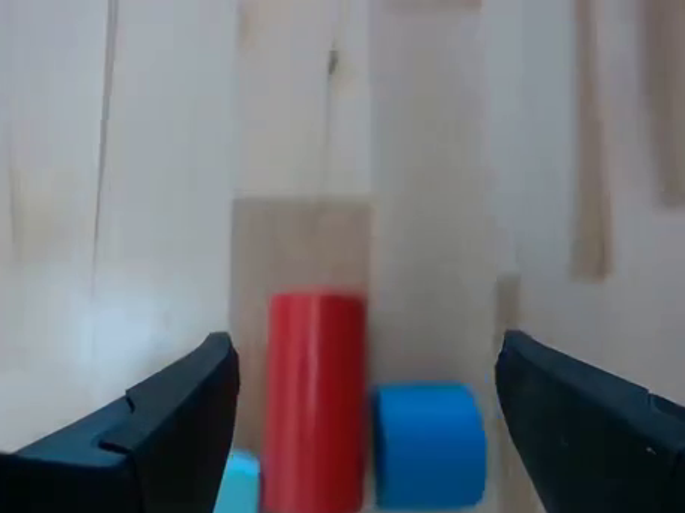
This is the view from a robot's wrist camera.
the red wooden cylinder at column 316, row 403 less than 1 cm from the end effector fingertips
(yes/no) No
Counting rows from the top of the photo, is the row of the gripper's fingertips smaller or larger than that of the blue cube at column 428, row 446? Smaller
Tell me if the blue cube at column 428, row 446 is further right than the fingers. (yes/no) Yes
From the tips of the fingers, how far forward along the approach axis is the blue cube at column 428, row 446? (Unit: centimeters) Approx. 1.9 cm
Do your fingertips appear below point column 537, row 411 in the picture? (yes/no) No
